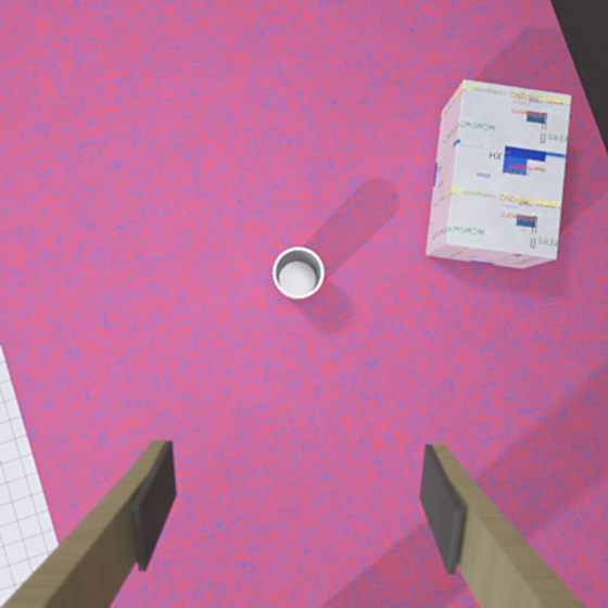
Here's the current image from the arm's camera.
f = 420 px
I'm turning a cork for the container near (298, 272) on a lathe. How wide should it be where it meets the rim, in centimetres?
4.4
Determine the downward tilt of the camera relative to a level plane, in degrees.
86
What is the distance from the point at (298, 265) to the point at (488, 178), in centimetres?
20.8
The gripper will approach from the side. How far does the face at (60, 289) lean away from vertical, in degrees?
90
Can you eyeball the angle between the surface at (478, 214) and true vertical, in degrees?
90
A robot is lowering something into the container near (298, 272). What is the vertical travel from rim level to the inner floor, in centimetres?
5.6
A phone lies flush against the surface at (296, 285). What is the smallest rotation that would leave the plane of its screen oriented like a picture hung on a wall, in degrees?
90
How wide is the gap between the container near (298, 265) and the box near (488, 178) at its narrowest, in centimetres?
12.1
